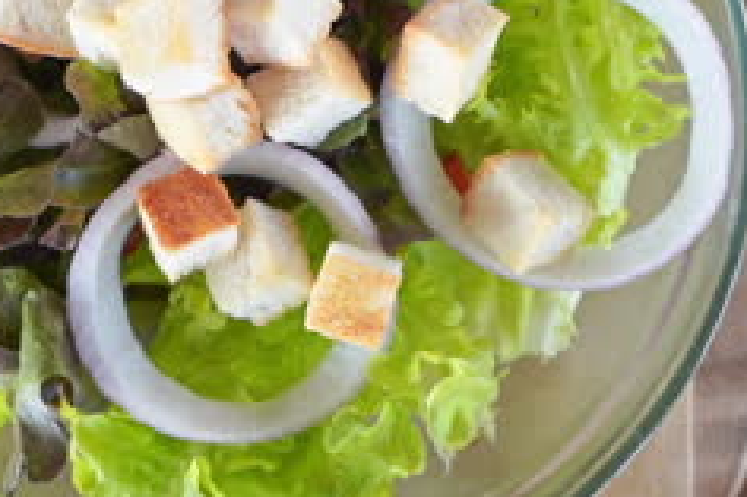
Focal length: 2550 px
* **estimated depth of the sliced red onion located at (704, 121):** 56 cm
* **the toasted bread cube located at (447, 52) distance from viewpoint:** 52 cm
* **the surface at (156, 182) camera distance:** 53 cm
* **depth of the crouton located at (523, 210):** 53 cm
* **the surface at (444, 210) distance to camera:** 55 cm
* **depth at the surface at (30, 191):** 53 cm
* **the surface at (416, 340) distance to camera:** 55 cm
